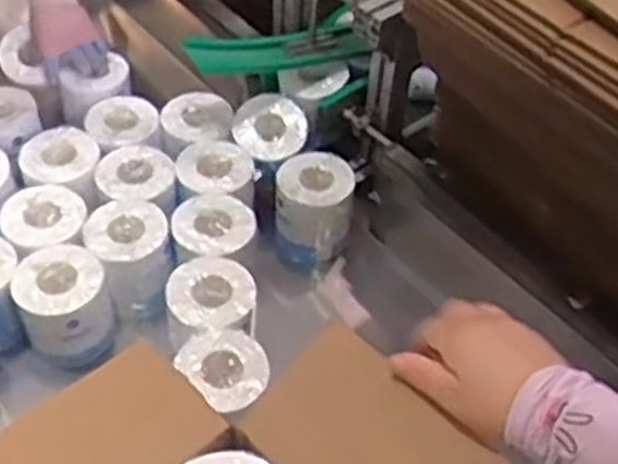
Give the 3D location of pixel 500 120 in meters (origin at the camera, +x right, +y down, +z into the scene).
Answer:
(0.220, -0.129, 0.969)

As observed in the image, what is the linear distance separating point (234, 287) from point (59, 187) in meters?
0.264

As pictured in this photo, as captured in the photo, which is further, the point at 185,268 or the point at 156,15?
the point at 156,15

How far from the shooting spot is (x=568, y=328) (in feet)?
3.237

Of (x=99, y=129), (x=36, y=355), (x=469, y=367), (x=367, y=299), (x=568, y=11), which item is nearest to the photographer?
(x=469, y=367)

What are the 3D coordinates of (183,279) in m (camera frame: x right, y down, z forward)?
(-0.148, 0.056, 0.995)

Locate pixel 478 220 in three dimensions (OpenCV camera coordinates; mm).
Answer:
(212, -15, 1060)

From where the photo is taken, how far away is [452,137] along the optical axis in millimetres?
1150

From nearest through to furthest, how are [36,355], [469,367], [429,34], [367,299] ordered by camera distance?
[469,367] < [429,34] < [36,355] < [367,299]

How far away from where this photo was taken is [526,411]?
0.525 metres

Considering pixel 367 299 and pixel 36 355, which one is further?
pixel 367 299

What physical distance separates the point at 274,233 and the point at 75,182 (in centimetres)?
28.7

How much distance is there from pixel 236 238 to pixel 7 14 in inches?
43.98

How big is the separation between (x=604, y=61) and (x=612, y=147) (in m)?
0.079

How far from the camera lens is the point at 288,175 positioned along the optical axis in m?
1.167

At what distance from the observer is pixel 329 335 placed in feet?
2.032

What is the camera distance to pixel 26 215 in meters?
1.045

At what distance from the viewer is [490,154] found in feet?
3.534

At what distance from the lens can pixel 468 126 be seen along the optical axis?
1.065 meters

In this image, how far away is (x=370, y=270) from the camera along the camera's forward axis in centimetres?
132.1

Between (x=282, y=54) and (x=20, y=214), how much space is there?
43.7 centimetres

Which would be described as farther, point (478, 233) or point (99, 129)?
point (99, 129)

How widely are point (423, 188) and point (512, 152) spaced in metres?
0.145
